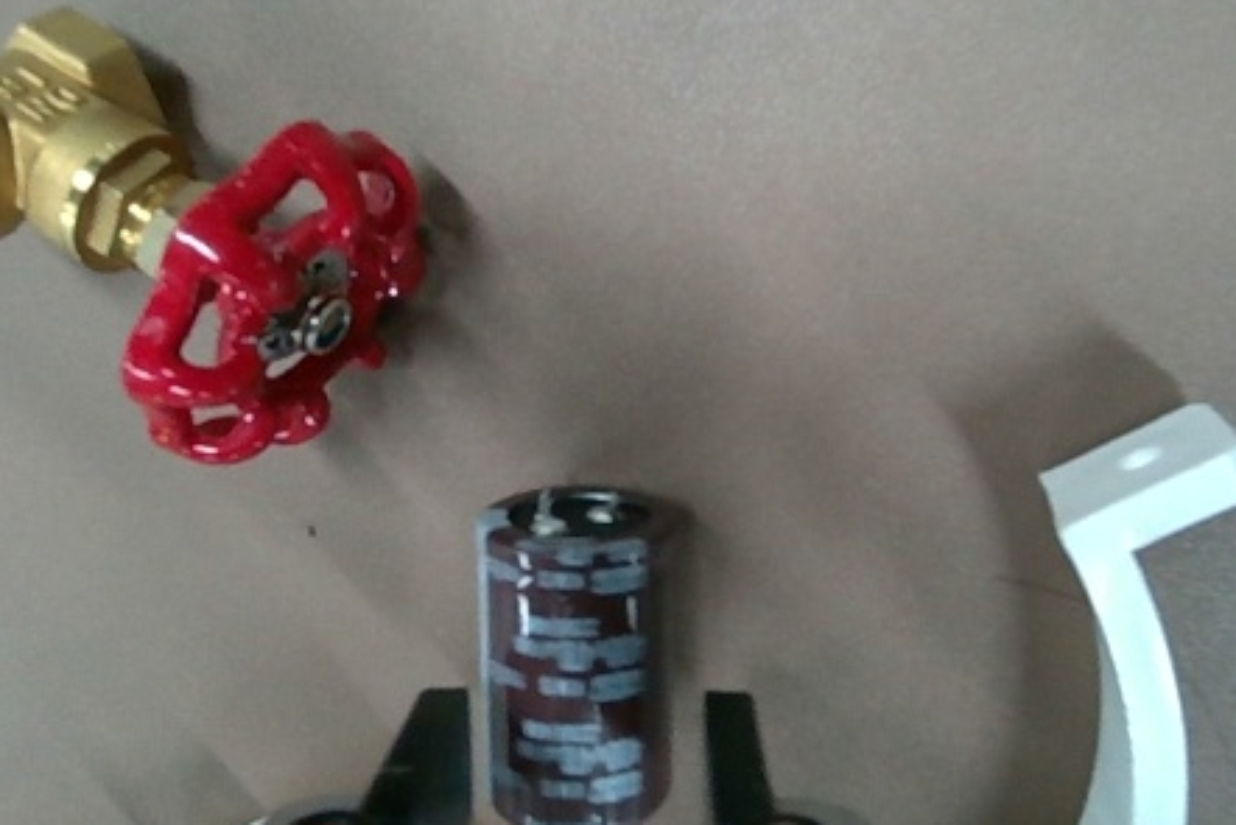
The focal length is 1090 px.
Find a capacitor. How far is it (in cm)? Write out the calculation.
Location: (574, 557)
Edges: (485, 662), (664, 662)
Size in the image = 664 − 485 = 179 px
True size ≈ 2.7 cm
Depth = focal length × true size ÷ size in the image = 1090 × 2.7 ÷ 179 = 16.4 cm
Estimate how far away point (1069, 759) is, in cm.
17.2
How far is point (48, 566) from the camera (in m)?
0.199
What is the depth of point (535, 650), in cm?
15.6
